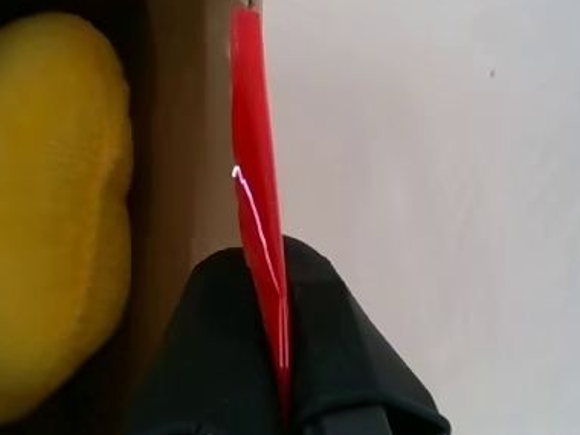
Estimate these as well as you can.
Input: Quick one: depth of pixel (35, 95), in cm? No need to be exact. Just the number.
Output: 11
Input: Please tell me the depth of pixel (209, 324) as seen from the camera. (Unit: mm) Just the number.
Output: 64
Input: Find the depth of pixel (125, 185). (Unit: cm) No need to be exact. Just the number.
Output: 13
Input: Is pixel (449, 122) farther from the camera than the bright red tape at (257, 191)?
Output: Yes.
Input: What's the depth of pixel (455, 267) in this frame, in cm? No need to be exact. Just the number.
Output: 19
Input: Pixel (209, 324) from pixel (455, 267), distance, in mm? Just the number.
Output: 140
